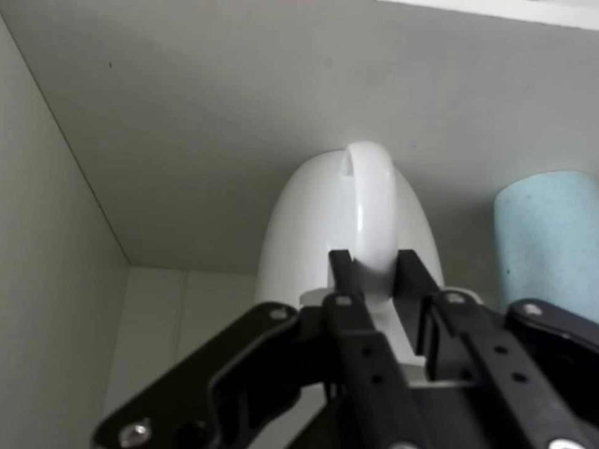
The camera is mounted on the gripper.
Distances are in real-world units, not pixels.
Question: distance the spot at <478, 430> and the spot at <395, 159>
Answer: Approx. 175 mm.

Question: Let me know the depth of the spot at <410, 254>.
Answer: Approx. 162 mm.

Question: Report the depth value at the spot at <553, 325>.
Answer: Approx. 114 mm.

